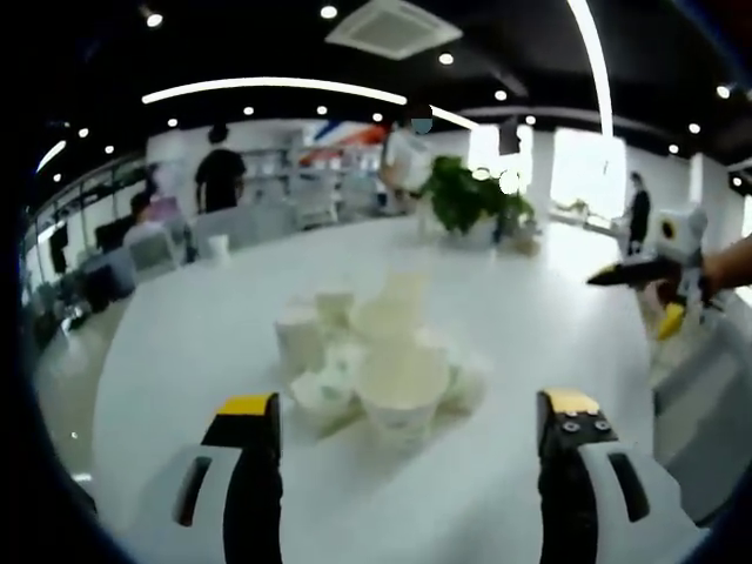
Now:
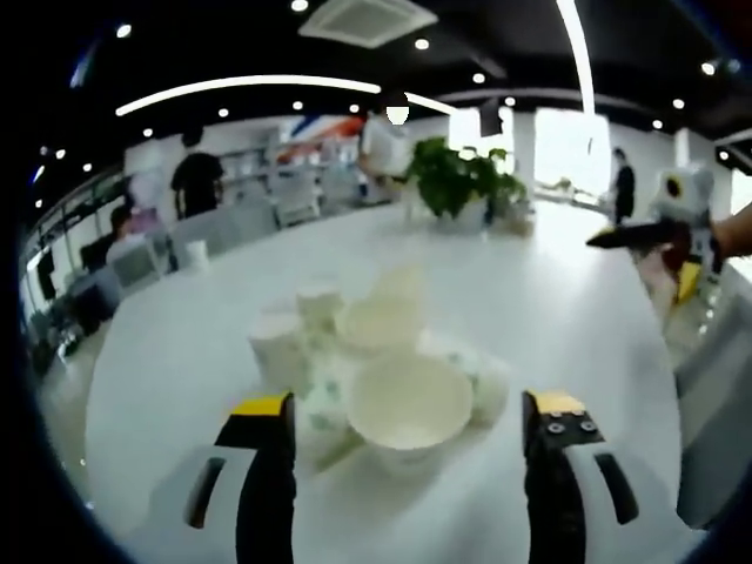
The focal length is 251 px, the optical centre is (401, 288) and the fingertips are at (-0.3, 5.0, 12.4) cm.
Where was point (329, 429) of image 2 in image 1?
[337, 399]
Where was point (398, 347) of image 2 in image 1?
[401, 338]
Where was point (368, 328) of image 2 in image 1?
[376, 321]
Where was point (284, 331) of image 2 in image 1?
[303, 321]
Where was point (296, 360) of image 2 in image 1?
[313, 343]
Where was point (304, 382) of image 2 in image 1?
[319, 361]
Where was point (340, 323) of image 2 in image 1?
[352, 316]
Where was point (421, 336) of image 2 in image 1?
[420, 332]
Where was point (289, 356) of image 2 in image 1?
[307, 340]
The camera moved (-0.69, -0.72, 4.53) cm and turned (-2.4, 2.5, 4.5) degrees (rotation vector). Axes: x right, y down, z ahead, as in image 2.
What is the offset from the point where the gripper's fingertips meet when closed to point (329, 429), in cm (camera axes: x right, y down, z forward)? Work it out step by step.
In image 1: (337, 399)
Lens distortion: too large to triangulate
Estimated depth ≈ 16.2 cm
Right of the camera ≈ -5.4 cm
Down from the camera ≈ 10.6 cm
Offset = (right, down, depth) - fingertips = (-5.4, 10.6, 16.2) - (-0.3, 5.0, 12.4) = (-5.1, 5.6, 3.8) cm
Between the fingers? no
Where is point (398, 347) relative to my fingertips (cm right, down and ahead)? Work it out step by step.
In image 1: (401, 338)
Lens distortion: small
Corrected for the turn = (401, 338) rotated by (2.4, -2.5, -4.5) degrees = (394, 327)
Parallax in y = 327 - 347 = -20 px
Pixels from centre = 327 - 288 = 39 px
Depth = (focal length * move down - pixels from centre * move ahead) / parallax = (251 * (-0.72) - 39 * 4.53) / (-20) = (-180.72 - 176.67) / (-20) = -357.39 / (-20) = 17.9 cm
Right of the camera = (x - centre x) * depth / focal length = (398 - 401) * 17.9 / 251 = -0.2 cm
Down from the camera = (y - centre y) * depth / focal length = (347 - 288) * 17.9 / 251 = 4.2 cm
Offset = (right, down, depth) - fingertips = (-0.2, 4.2, 17.9) - (-0.3, 5.0, 12.4) = (0.1, -0.8, 5.5) cm
Between the fingers? no
